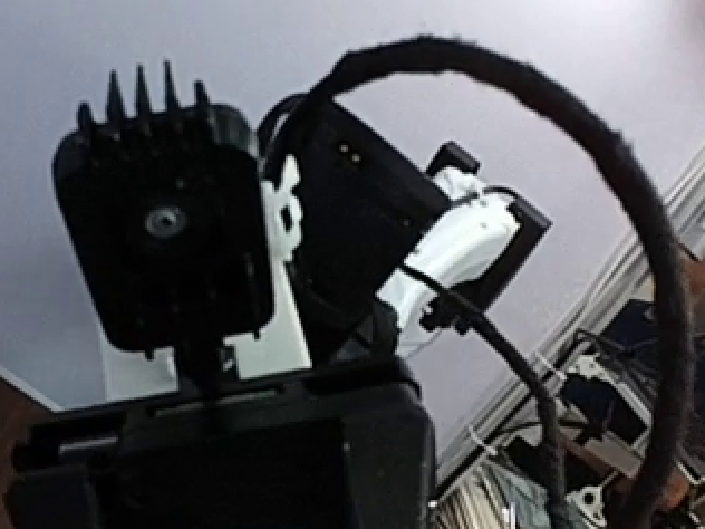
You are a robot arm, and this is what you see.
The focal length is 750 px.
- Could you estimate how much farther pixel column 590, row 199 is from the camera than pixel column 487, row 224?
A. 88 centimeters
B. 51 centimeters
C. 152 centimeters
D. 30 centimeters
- D.
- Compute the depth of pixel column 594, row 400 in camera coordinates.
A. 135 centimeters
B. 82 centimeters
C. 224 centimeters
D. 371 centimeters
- B.
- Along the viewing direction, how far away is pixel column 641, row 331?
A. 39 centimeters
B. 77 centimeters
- B.
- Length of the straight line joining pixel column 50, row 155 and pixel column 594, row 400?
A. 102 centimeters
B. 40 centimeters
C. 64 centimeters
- C.
